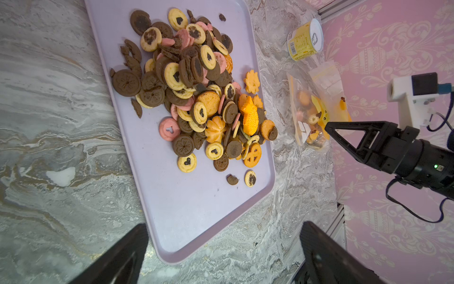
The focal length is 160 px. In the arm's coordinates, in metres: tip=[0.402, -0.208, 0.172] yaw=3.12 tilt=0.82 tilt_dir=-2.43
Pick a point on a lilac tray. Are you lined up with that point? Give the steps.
Lilac tray: pixel (191, 204)
Where the gripper would land if it went straight down: (154, 183)
Offset right in the image ~ 0.056 m
Offset up in the image ~ -0.038 m
Image right, in the arm's axes = (cos(yaw), sin(yaw)) = (cos(3.12), sin(3.12)) = (-1.000, 0.022)
Image up, in the arm's axes = (-sin(yaw), cos(yaw)) = (-0.022, -1.000)
Move = offset right * image right + offset up * image up = 0.056 * (-1.000, 0.022) + (-0.038) * (-0.022, -1.000) = (-0.055, 0.039) m
New position = tip + move = (0.402, -0.208) + (-0.055, 0.039) = (0.347, -0.169) m
Length of the move = sqrt((-0.055)**2 + 0.039**2) = 0.067 m
Lined up (within 0.02 m)? 0.067 >= 0.02, so no
